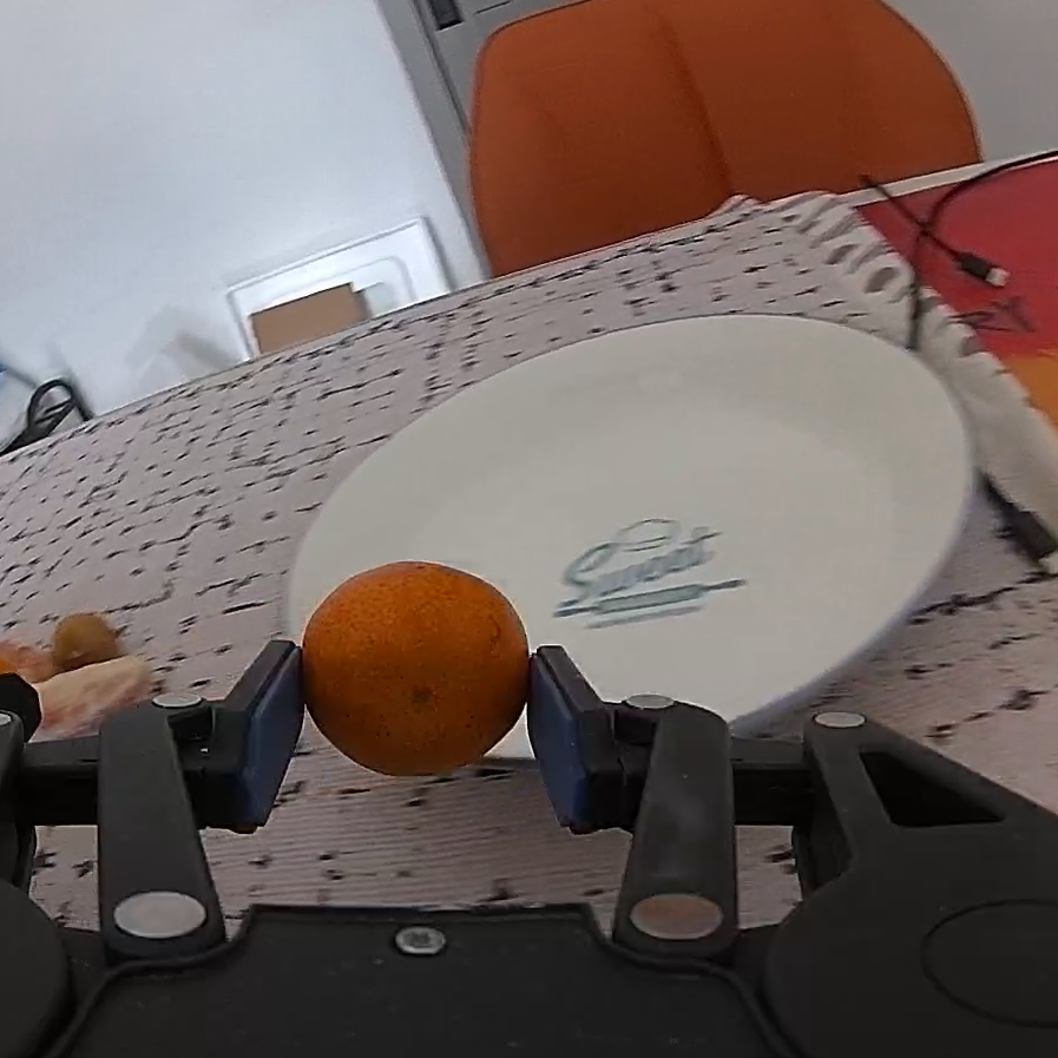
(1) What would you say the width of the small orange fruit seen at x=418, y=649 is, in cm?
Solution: 3.3 cm
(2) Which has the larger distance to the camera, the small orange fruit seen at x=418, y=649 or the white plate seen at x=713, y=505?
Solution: the white plate
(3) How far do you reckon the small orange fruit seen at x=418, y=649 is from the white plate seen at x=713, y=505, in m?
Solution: 0.178 m
